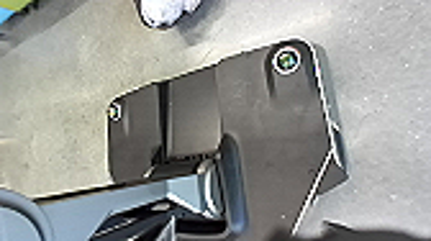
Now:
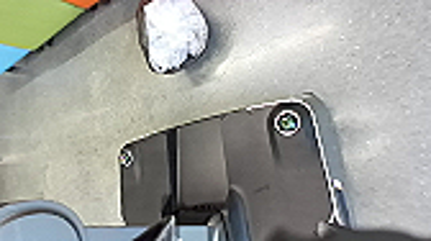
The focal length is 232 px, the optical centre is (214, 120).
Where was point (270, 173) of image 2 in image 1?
[266, 114]
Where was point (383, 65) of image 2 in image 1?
[385, 16]
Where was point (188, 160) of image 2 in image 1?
[180, 111]
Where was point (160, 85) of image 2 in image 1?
[152, 47]
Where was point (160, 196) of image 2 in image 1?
[149, 147]
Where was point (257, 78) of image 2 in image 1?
[254, 35]
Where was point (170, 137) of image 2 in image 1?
[162, 89]
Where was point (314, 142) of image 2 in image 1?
[314, 80]
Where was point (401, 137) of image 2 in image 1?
[399, 91]
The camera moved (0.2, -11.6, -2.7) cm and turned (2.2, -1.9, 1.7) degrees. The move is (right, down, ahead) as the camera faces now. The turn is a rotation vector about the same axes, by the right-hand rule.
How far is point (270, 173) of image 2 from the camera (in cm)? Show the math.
Match in image 1: (266, 114)
Lens distortion: small
Without the rotation = (266, 114) rotated by (-2.2, 1.9, -1.7) degrees = (274, 121)
Parallax in y = 121 - 173 = -52 px
Pixels from centre = 121 - 120 = 1 px
Depth = (focal length * move down - pixels from centre * move ahead) / parallax = (232 * (-11.6) - 1 * (-2.7)) / (-52) = (-2691.2 - (-2.7)) / (-52) = -2688.5 / (-52) = 51.7 cm
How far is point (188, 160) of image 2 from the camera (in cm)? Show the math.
Match in image 1: (180, 111)
Lens distortion: small
Without the rotation = (180, 111) rotated by (-2.2, 1.9, -1.7) degrees = (188, 121)
Parallax in y = 121 - 160 = -39 px
Pixels from centre = 121 - 120 = 1 px
Depth = (focal length * move down - pixels from centre * move ahead) / parallax = (232 * (-11.6) - 1 * (-2.7)) / (-39) = (-2691.2 - (-2.7)) / (-39) = -2688.5 / (-39) = 68.9 cm
